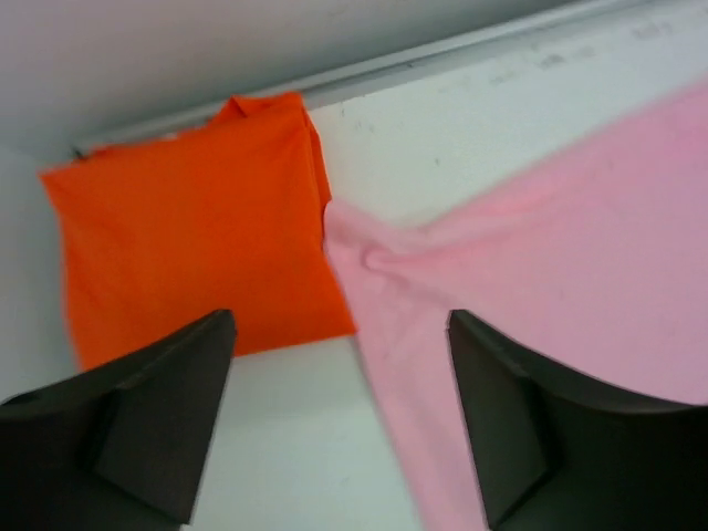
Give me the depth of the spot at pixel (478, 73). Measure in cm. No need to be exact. roughly 35 centimetres
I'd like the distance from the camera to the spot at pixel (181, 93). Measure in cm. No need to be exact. roughly 41 centimetres
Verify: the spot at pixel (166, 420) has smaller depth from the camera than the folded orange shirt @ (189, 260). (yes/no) yes
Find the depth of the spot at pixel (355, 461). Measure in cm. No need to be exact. roughly 34 centimetres
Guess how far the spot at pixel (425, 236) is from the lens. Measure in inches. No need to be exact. roughly 13 inches
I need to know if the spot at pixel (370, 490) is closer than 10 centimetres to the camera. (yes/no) no
